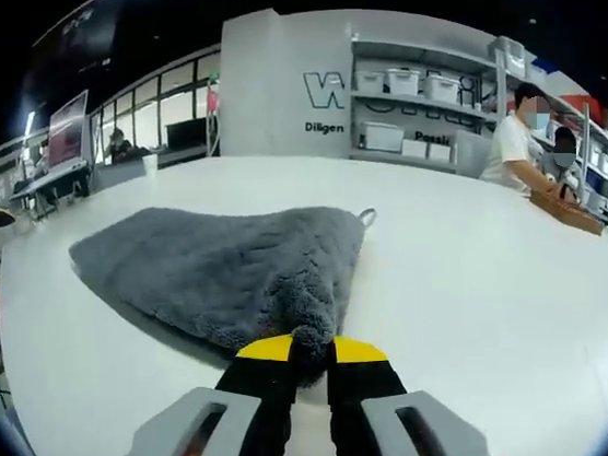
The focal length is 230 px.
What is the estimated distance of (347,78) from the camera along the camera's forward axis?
2.24 metres

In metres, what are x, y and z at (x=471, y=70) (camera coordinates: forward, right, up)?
(1.577, 1.840, 1.743)

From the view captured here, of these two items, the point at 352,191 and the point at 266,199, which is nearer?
the point at 266,199

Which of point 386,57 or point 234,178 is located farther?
point 386,57

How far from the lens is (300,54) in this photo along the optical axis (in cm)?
224.9

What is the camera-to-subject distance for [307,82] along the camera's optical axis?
2.40 metres

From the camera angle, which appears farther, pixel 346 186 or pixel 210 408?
pixel 346 186

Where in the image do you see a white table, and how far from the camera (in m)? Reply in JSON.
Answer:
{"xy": [489, 287], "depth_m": 0.187}

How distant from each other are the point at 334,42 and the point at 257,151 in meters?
1.72

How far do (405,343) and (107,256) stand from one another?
0.30 meters

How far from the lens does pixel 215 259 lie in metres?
0.18

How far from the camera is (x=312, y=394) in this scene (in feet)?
0.36

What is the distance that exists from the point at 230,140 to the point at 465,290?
10.057ft

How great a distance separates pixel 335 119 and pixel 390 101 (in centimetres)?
70.4

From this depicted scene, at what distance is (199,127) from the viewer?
10.707 ft

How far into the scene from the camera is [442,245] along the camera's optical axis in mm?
277

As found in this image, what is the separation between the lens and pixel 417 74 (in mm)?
1506

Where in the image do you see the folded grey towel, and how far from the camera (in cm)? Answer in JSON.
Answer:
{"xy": [229, 268], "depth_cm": 17.3}

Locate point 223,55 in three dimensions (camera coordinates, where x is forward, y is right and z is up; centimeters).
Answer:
(229.0, -106.2, 228.9)
